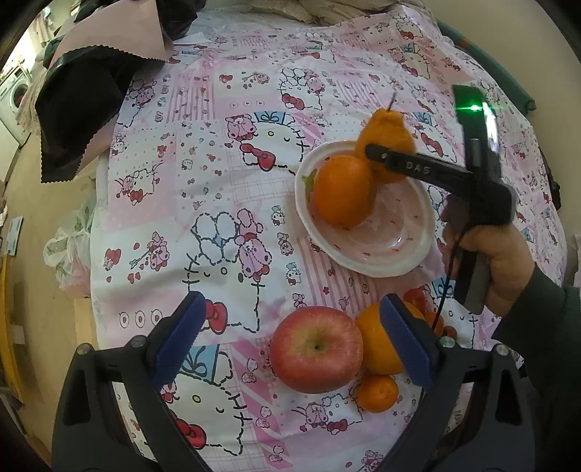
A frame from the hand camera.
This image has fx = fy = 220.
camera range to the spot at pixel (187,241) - 222 millimeters
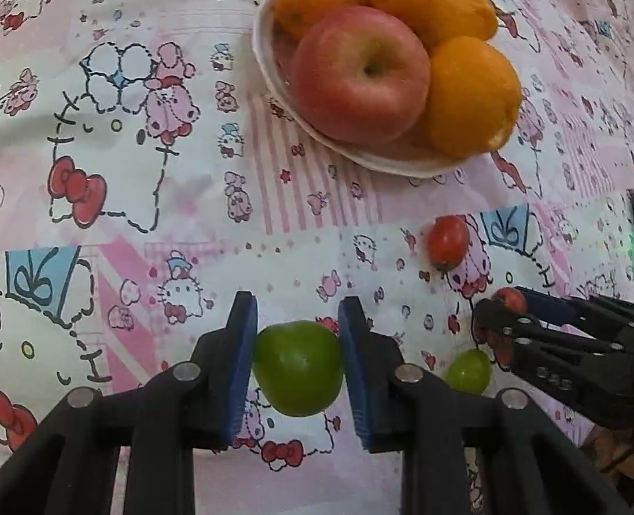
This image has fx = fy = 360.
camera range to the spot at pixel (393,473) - 192 millimeters
